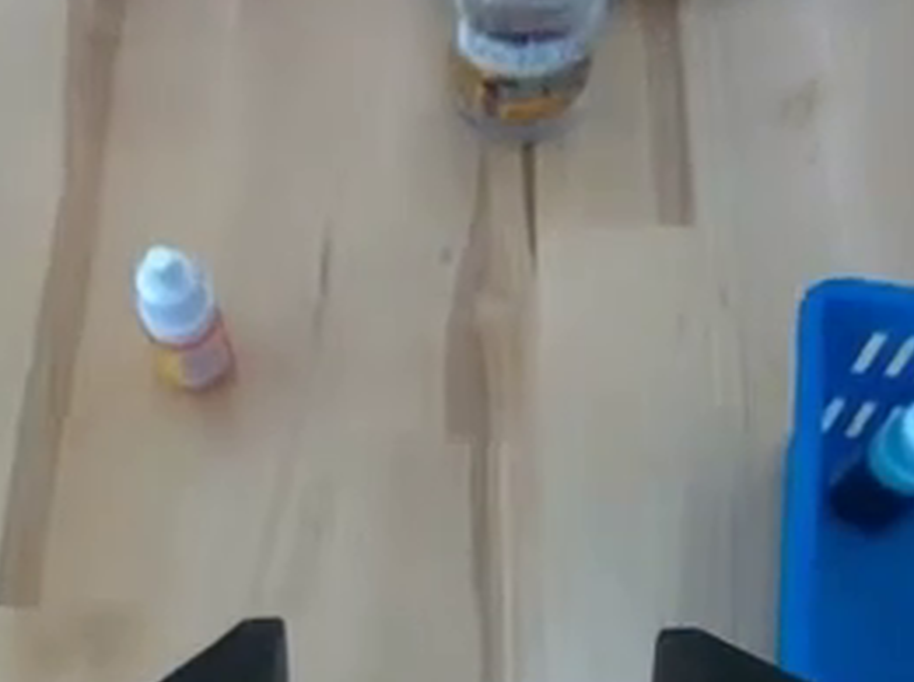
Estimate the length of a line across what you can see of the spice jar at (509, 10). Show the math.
Actual size ≈ 3.7 cm
Edges: (456, 10), (604, 10)
Size in pixels = 604 - 456 = 148 px
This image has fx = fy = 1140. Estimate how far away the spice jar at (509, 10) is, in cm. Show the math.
Distance from the camera = focal length × actual size / size in pixels = 1140 × 3.7 / 148 = 28.5 cm
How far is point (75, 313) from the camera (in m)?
0.30
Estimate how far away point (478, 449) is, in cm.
28.4
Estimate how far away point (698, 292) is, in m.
0.30
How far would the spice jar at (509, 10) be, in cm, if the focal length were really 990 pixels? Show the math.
Distance from the camera = focal length × actual size / size in pixels = 990 × 3.7 / 148 = 24.8 cm
